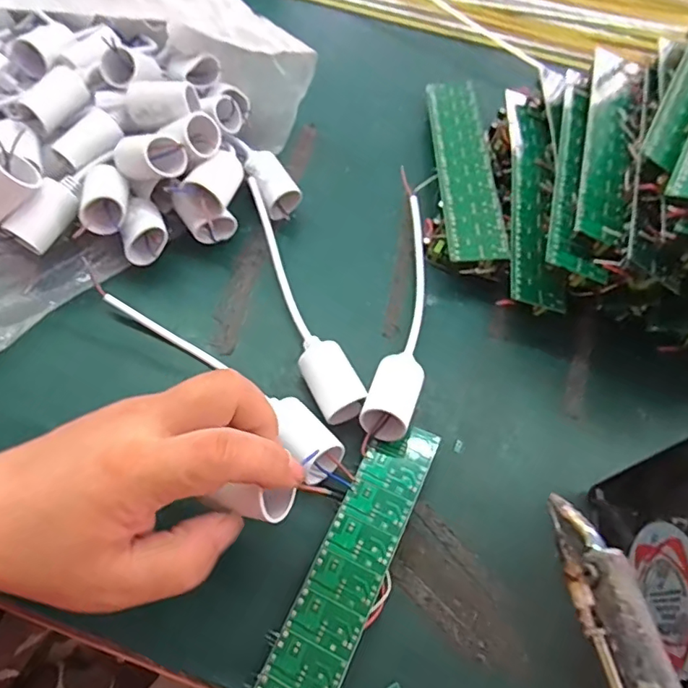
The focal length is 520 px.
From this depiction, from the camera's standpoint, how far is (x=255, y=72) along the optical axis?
41.6cm

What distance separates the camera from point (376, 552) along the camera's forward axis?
0.882ft

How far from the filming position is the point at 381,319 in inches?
13.99

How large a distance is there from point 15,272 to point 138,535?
0.239 meters

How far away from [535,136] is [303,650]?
38.1 cm

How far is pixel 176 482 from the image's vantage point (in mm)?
192

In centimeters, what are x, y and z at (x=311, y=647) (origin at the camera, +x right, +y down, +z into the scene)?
(-1.5, 14.5, 24.9)

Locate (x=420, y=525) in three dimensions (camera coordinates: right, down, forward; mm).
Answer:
(43, 101, 291)

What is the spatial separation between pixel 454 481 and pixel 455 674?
96 millimetres

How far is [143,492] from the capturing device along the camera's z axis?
19.0 centimetres

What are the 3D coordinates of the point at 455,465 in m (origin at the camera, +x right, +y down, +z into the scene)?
(0.066, 0.072, 0.310)

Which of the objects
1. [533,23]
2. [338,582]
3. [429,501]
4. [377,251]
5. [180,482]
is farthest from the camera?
[533,23]

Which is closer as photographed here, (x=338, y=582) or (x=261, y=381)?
(x=338, y=582)

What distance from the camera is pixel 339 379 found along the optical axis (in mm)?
303

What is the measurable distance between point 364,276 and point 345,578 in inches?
7.96

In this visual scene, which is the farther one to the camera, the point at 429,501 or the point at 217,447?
the point at 429,501

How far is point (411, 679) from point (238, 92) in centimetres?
41.1

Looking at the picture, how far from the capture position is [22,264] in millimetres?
359

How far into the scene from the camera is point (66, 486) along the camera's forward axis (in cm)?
19.7

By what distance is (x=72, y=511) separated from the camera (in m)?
0.191

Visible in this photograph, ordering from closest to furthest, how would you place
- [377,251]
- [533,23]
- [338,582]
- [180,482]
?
[180,482] < [338,582] < [377,251] < [533,23]

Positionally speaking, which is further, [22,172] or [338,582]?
[22,172]

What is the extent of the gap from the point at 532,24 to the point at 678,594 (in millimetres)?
535
